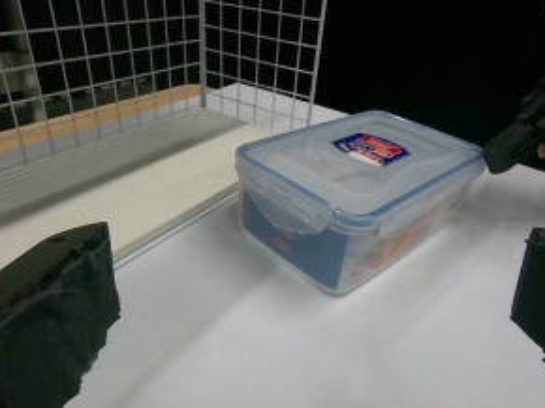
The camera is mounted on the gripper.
true width of the box ... 19.8 cm
distance camera to the box ... 25.9 cm
